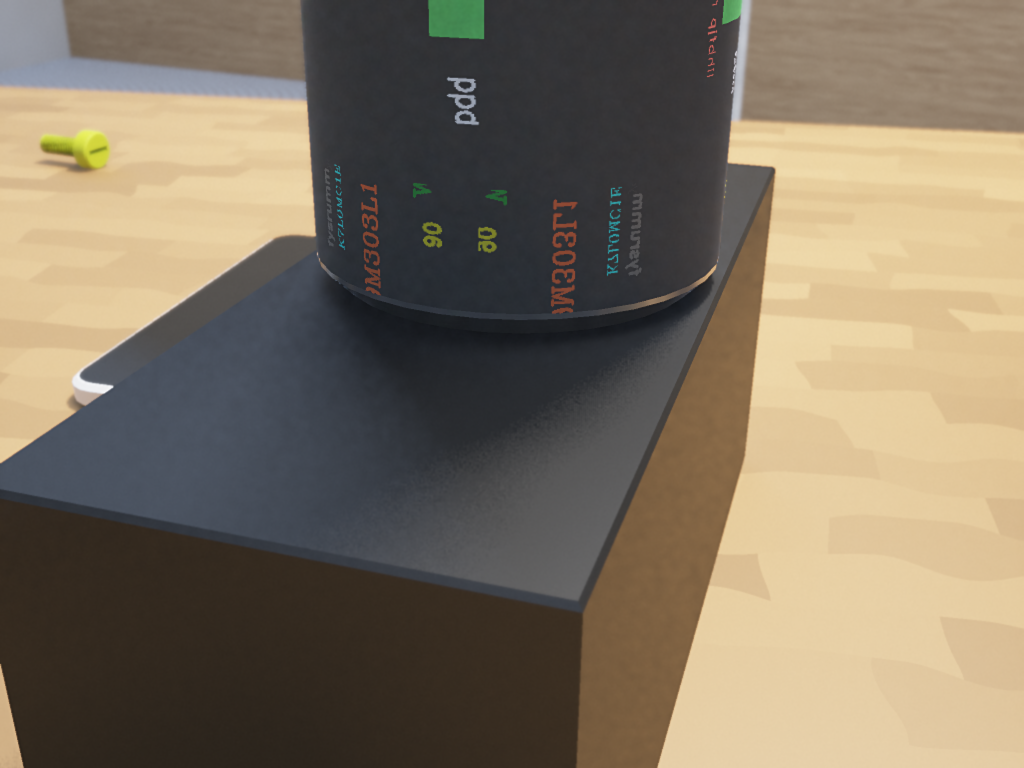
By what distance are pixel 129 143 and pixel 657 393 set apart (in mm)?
548

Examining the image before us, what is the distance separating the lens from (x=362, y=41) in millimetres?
172

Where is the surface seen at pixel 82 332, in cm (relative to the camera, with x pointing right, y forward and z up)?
(-14.8, 39.9, 1.8)

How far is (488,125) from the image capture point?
169 millimetres

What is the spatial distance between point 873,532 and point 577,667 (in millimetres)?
183

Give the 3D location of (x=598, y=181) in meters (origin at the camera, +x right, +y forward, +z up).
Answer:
(0.013, 0.175, 0.031)

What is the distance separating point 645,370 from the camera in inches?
6.89

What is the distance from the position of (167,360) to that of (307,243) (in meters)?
0.292

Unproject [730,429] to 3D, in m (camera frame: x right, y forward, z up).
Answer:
(0.050, 0.264, -0.010)

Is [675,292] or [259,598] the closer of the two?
[259,598]

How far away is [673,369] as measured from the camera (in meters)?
0.175

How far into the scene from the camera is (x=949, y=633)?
0.251 metres

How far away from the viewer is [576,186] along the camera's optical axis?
0.174 metres

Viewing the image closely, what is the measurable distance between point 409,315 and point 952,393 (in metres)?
0.231

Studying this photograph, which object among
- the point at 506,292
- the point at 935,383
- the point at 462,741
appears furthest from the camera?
the point at 935,383

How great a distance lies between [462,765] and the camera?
13.6cm

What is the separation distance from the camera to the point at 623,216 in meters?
0.179

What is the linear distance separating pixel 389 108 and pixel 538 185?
25 mm

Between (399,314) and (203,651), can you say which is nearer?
(203,651)

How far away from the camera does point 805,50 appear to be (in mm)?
3253

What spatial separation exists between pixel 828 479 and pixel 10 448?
0.226 m

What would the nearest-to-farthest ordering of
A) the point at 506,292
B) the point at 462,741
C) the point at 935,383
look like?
the point at 462,741 < the point at 506,292 < the point at 935,383
